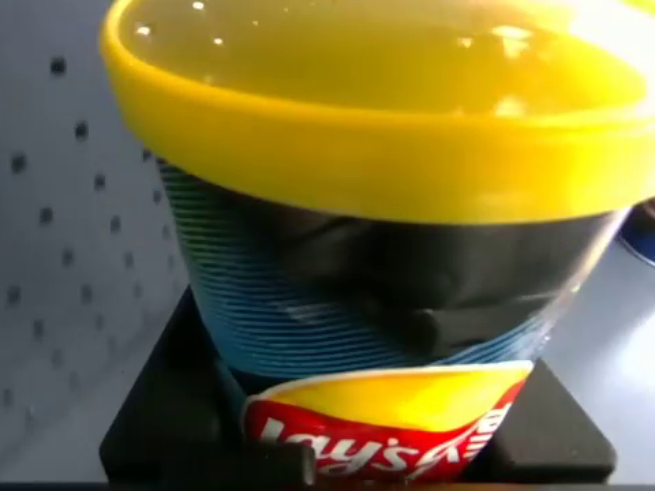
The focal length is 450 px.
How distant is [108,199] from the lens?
180 millimetres

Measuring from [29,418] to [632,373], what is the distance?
1.028 ft

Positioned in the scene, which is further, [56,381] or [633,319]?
[633,319]

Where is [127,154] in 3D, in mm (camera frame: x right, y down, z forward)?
(-83, -37, 180)

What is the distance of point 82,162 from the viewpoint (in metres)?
0.163

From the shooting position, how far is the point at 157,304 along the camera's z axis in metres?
0.238

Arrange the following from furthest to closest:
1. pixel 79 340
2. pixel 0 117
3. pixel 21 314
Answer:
pixel 79 340 → pixel 21 314 → pixel 0 117

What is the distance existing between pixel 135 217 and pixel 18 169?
0.192 ft

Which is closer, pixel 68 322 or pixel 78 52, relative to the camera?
pixel 78 52

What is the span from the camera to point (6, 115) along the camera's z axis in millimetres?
132

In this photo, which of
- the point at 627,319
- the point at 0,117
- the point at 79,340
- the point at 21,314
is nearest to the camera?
the point at 0,117

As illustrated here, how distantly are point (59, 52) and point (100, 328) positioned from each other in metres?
0.125

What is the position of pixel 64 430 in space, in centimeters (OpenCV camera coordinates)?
(-12.9, 9.1, 20.7)

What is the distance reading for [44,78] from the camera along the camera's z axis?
0.453 feet

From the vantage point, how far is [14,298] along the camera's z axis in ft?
0.527

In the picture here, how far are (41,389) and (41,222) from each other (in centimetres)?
8.3

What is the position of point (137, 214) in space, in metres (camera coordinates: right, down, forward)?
(-0.087, -0.014, 0.198)

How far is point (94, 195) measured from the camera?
174 mm

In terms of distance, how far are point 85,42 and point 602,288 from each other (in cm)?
32.3

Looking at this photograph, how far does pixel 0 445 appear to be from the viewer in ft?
0.596

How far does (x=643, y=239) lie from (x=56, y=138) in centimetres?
35.8

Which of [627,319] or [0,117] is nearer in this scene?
[0,117]

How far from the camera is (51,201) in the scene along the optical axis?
0.157 metres
